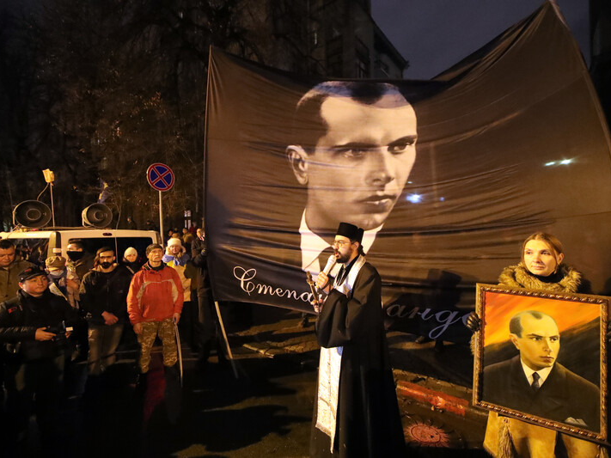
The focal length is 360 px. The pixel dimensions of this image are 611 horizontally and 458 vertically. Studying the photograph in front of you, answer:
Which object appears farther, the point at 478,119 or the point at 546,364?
the point at 478,119

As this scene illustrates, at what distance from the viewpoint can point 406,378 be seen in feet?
15.3

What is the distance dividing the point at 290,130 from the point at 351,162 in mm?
748

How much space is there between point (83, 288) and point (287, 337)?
3.51 metres

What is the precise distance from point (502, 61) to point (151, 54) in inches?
476

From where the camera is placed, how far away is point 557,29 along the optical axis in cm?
269

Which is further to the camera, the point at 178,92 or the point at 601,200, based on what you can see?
the point at 178,92

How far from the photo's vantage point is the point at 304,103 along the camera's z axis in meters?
3.71

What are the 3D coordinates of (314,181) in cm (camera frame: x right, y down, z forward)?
(10, -49, 369)

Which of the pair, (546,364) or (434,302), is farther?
(434,302)

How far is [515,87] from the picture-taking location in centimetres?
286

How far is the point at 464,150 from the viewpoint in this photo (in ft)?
10.1

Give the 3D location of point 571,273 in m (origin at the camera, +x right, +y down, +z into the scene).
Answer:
(1.72, 0.29, 2.27)

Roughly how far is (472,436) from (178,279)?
12.7 ft

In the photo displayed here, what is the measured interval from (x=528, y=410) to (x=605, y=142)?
1.92m

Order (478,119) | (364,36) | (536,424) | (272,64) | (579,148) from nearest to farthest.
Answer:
(536,424) → (579,148) → (478,119) → (272,64) → (364,36)

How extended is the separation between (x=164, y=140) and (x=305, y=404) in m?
10.8

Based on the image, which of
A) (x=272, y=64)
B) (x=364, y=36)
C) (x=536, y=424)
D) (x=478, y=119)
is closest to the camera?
(x=536, y=424)

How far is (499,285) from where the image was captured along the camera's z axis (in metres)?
2.34

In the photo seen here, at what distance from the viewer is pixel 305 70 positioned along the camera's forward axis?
522 inches

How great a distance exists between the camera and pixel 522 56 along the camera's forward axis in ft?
9.25

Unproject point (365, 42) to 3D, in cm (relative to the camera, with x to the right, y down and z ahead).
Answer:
(499, -1543, 2937)

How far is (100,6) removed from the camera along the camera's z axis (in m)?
12.3
